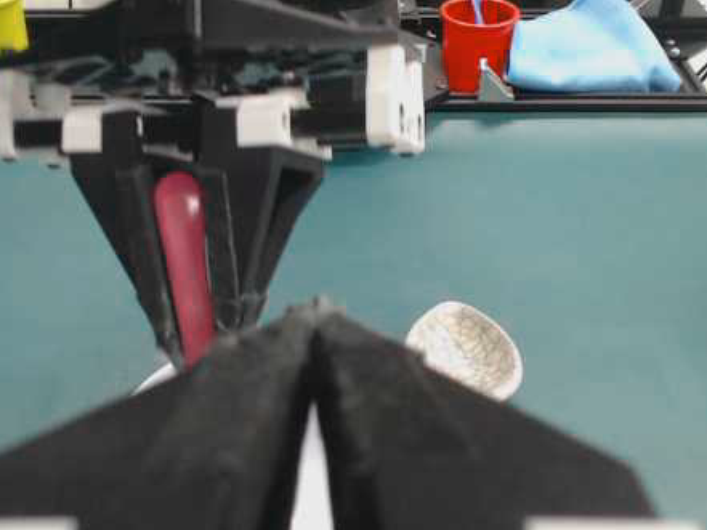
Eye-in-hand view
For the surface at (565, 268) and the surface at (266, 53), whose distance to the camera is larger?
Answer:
The surface at (565, 268)
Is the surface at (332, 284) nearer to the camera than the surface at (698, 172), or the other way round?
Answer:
The surface at (332, 284)
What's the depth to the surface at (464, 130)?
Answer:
767 millimetres
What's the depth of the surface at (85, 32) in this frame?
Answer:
271 millimetres
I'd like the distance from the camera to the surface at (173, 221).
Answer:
269 millimetres
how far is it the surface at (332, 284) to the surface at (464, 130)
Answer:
215 millimetres
